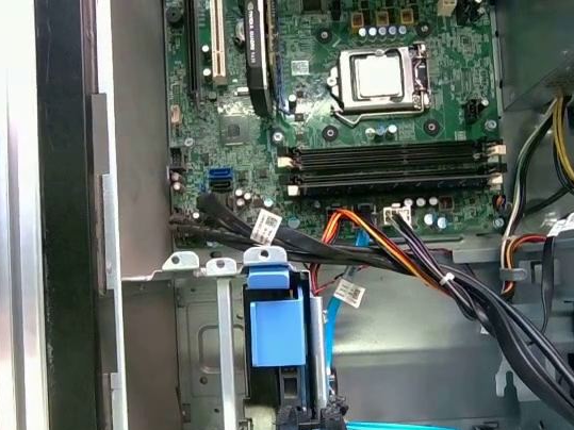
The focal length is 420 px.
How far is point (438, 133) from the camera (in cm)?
31.0
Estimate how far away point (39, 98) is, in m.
0.156
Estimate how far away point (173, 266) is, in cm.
16.9
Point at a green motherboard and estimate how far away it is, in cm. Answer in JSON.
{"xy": [216, 132], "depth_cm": 31.4}
